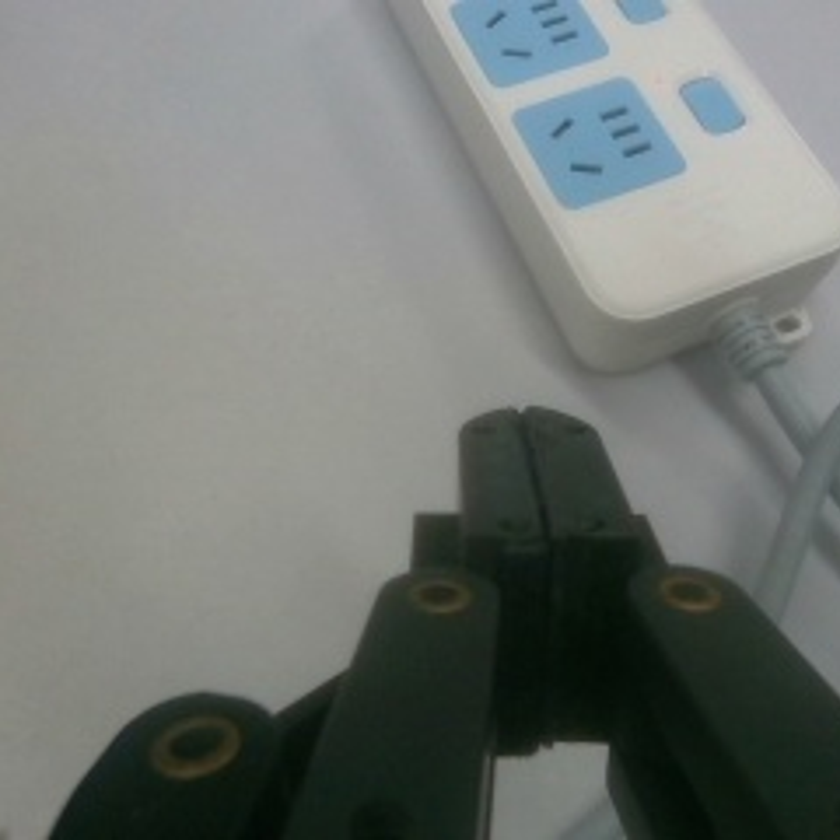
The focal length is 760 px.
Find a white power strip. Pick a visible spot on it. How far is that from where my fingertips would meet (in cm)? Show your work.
Where the fingertips would meet: at (513, 463), depth ≈ 11.2 cm
White power strip: at (663, 190), depth ≈ 18.4 cm
Ahead = object depth - fingertip depth = 18.4 - 11.2 = 7.2 cm
Right of the fingertips ≈ 4.2 cm
Down from the fingertips ≈ -6.2 cm
Total distance = √(ahead² + right² + down²) = √(7.2² + 4.2² + (-6.2)²) = 10.4 cm
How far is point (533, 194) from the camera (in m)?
0.18
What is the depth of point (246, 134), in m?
0.23
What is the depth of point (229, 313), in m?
0.21
